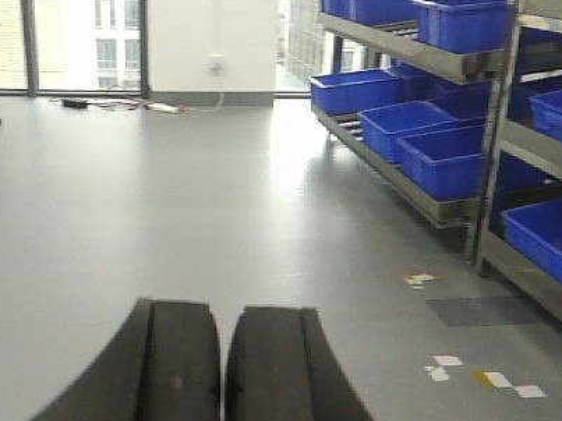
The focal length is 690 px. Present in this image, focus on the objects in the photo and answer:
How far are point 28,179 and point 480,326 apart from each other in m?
2.100

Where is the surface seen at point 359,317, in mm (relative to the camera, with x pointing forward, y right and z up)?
(2147, 236, -325)

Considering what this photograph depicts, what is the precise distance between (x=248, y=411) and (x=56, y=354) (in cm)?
186.2

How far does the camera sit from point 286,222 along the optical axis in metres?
2.864

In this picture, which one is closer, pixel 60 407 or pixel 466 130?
pixel 60 407

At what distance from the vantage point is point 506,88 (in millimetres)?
2265

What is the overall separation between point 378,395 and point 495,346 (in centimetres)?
46.2

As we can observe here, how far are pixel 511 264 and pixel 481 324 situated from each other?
0.238 meters

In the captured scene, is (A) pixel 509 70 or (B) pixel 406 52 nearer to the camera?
(A) pixel 509 70

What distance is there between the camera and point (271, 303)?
7.143 ft

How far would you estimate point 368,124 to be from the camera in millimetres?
3178

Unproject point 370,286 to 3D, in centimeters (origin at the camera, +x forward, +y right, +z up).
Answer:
(235.6, 29.6, -25.4)

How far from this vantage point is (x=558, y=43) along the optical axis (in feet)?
7.404

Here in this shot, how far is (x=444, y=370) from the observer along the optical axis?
190.8 centimetres

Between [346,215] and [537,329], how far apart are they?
3.297ft

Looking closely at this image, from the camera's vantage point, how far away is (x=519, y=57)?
2.225 m

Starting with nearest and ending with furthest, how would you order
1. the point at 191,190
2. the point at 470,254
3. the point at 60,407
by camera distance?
1. the point at 60,407
2. the point at 470,254
3. the point at 191,190

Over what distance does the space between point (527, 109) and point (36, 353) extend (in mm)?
1656

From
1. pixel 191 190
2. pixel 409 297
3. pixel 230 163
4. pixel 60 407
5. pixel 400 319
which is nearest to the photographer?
pixel 60 407

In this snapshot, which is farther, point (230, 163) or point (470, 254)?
point (230, 163)

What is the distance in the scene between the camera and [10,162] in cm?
336.6

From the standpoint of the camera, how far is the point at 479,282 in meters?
2.435

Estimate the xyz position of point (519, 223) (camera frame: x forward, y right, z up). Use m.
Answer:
(2.211, 0.723, -0.040)
